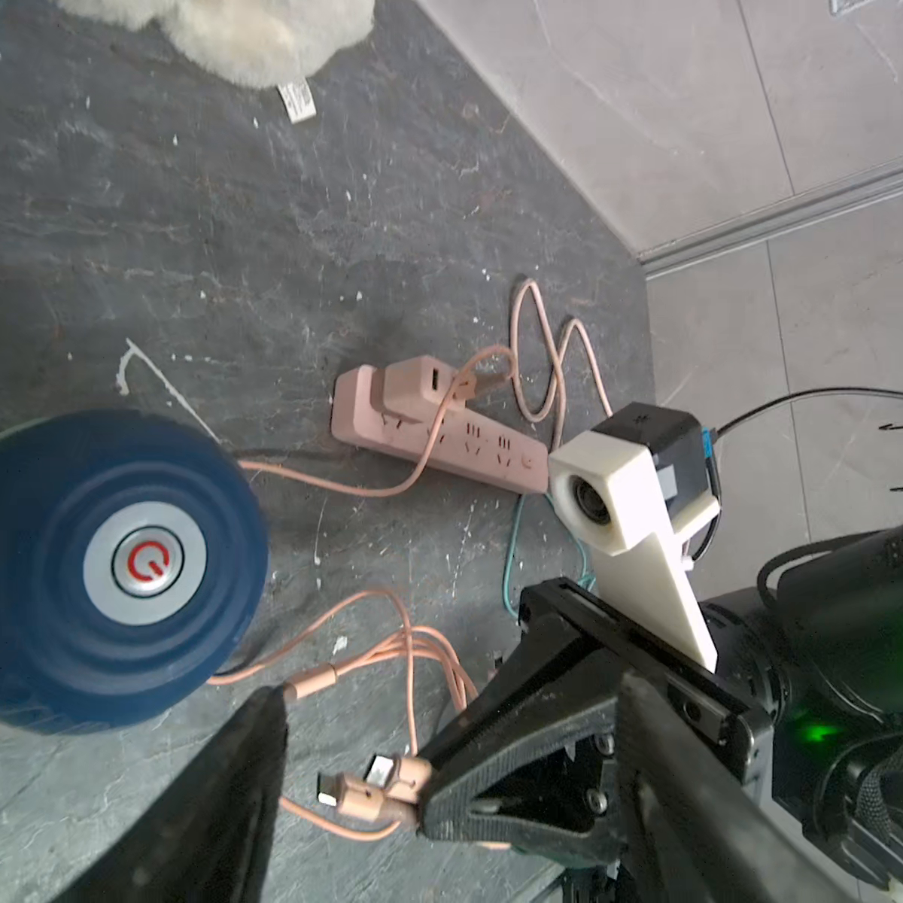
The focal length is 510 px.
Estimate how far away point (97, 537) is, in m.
0.126
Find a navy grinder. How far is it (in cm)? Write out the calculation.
Pixel: (80, 562)
Endpoints: (53, 418), (111, 727)
Size in pixels = sqrt((111 - 53)^2 + (727 - 418)^2) = 314 px
Actual size: about 7.3 cm
Depth = focal length * actual size / size in pixels = 510 * 7.3 / 314 = 11.9 cm
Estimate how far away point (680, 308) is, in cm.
88.2
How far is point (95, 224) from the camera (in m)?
0.236
